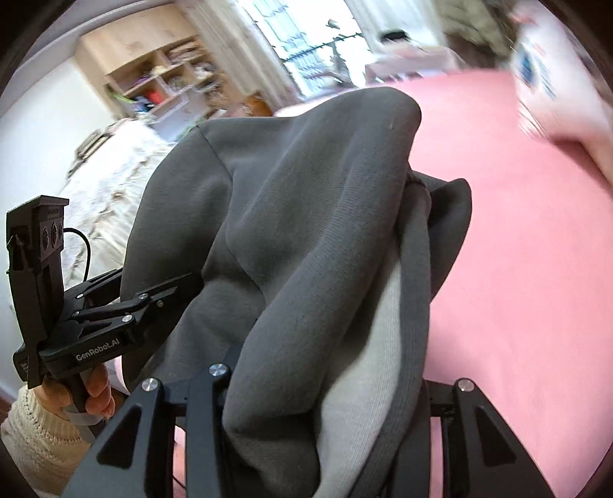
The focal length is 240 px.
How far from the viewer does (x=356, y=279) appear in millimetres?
62

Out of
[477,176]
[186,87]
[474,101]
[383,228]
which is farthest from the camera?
[186,87]

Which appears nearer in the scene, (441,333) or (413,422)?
(413,422)

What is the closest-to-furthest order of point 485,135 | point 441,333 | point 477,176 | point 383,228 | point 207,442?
1. point 207,442
2. point 383,228
3. point 441,333
4. point 477,176
5. point 485,135

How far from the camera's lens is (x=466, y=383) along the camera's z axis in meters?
0.061

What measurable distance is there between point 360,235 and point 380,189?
0.016 metres

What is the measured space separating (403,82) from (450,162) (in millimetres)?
884

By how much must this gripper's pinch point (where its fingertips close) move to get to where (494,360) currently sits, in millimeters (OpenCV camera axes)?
(237, 88, 78)

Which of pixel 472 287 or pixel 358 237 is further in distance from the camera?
pixel 472 287

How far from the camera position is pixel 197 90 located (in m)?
1.637

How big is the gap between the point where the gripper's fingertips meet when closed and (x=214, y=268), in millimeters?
65

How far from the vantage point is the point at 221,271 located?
0.432 feet

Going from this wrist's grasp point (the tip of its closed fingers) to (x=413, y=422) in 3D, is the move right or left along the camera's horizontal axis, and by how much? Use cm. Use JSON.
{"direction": "right", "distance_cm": 2.9}

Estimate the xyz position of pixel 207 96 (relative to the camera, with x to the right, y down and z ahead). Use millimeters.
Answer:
(-1105, -1836, 1945)

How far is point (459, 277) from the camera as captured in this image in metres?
0.295

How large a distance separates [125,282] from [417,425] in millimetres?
170

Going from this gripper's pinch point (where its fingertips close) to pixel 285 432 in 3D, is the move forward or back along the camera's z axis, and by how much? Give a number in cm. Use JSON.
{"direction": "back", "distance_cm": 7.2}

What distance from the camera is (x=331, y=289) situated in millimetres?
61

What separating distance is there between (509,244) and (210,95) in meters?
2.816

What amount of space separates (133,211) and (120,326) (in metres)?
1.359

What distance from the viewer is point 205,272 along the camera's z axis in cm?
13.5

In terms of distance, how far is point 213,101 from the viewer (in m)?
1.989

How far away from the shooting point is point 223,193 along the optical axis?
0.143 m

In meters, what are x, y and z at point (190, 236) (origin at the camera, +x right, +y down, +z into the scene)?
(-0.074, -0.017, 0.136)

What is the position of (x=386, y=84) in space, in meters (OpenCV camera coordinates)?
(0.441, -0.994, 0.976)

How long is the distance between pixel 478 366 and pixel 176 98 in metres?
2.474

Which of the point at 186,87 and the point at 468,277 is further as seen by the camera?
the point at 186,87
